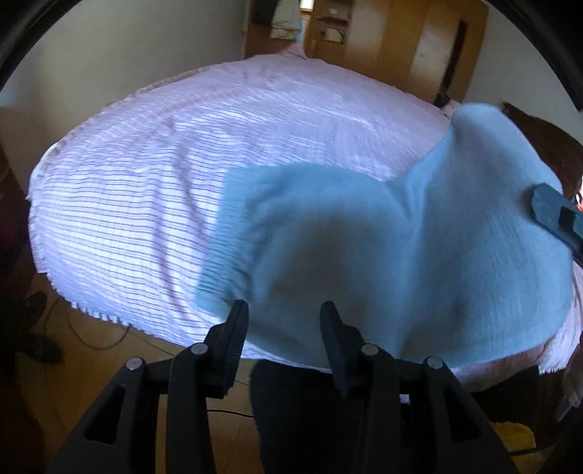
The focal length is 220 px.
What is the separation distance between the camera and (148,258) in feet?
0.594

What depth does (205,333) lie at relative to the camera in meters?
0.185

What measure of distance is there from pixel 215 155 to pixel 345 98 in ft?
1.301

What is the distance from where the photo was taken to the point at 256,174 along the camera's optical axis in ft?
0.641

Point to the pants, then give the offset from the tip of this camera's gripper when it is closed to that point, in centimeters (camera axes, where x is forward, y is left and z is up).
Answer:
(383,263), offset (4.1, -8.3, 2.4)

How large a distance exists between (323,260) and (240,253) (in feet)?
0.211

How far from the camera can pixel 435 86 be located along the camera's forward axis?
1522 millimetres

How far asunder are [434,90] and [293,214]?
109.55 inches

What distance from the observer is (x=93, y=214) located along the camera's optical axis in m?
0.184

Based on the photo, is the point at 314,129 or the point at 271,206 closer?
the point at 271,206

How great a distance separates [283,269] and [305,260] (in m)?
0.019

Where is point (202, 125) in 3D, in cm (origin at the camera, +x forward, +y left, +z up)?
(25.9, 11.0, 16.9)

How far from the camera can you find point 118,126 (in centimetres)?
24.3

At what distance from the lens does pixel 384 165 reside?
0.259 meters

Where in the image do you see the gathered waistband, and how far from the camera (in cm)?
(226,255), 16.9 cm

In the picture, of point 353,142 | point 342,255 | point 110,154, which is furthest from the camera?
point 353,142

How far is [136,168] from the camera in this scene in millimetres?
202

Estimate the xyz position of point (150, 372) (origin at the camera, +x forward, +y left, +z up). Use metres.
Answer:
(0.065, 0.050, -0.047)

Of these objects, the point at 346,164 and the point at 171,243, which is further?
the point at 346,164

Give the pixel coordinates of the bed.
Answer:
(164, 190)
